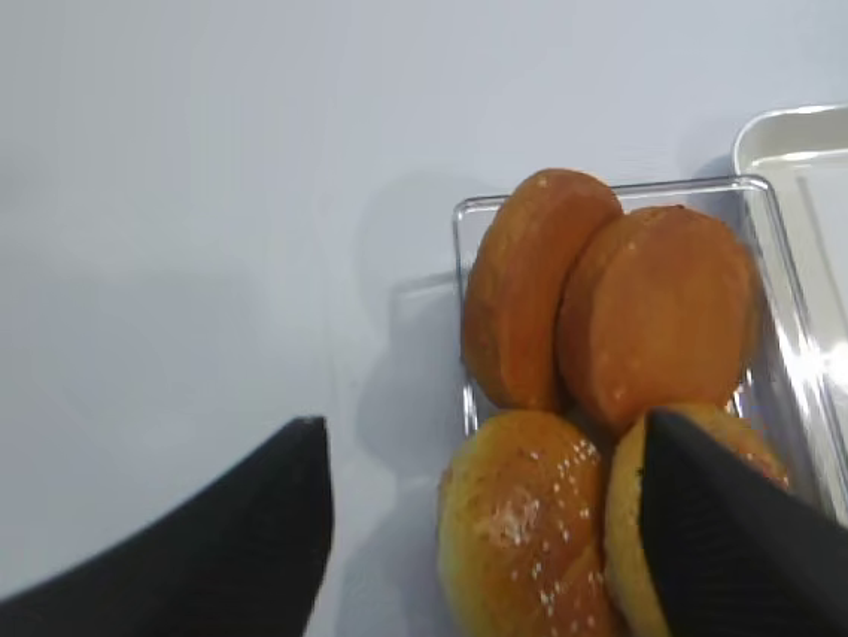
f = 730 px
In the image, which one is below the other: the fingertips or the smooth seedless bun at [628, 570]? the smooth seedless bun at [628, 570]
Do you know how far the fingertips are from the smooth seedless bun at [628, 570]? around 132 mm
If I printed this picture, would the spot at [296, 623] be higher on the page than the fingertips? no
